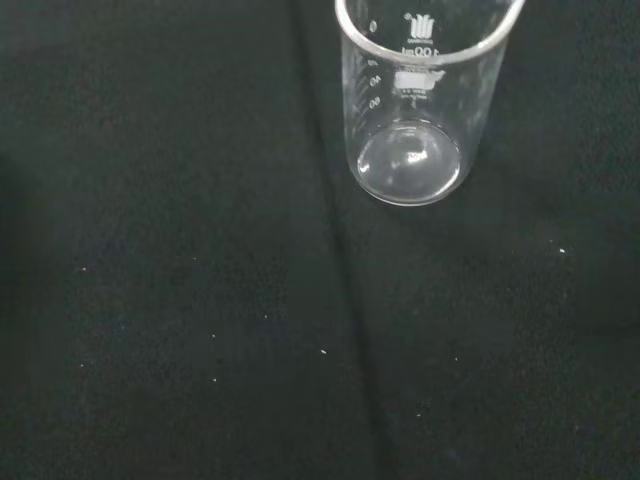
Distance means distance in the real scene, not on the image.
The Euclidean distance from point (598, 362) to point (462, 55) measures 11.2 cm.
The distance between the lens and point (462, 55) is 18.0 cm.
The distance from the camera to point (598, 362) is 20.8 cm.
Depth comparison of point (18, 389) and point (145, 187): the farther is point (145, 187).
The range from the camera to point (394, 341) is 21.5 cm.
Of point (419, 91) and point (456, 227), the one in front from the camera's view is point (419, 91).
